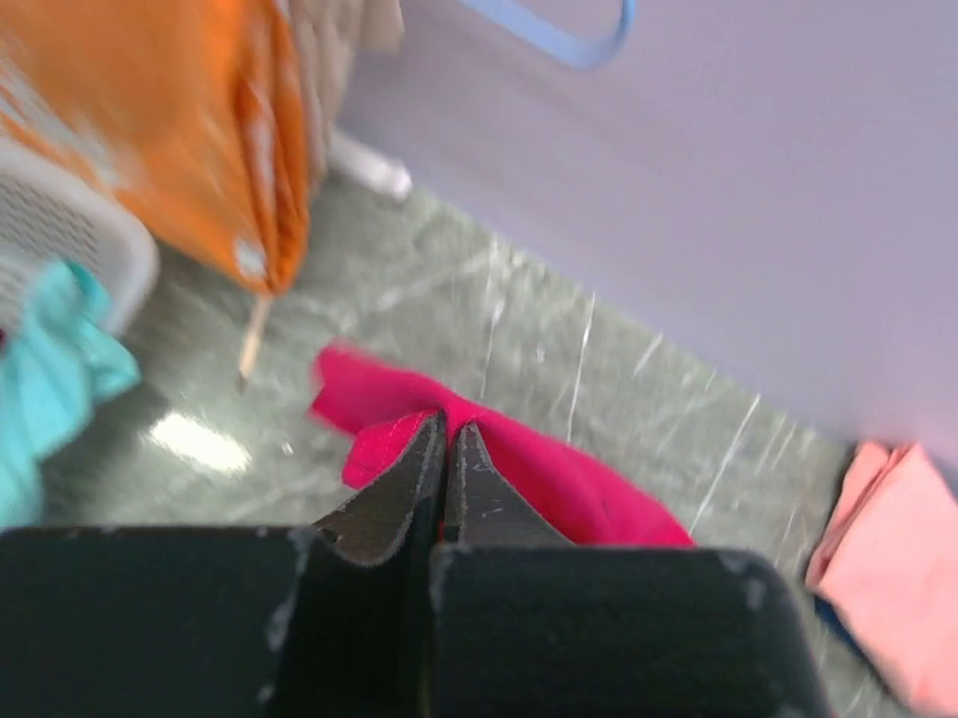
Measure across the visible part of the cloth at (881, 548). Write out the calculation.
Actual size: about 24.3 cm
Edge pixels: (881, 446), (881, 672)
Size in the image = 672 - 446 = 226 px
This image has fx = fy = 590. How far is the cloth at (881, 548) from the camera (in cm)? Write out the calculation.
Depth = focal length * actual size / size in the image = 590 * 24.3 / 226 = 63.4 cm
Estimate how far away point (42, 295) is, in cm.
30.3
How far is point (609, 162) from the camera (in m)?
0.46
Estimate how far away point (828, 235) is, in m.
0.44
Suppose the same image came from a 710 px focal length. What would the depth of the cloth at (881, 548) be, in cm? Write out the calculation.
Depth = focal length * actual size / size in the image = 710 * 24.3 / 226 = 76.3 cm
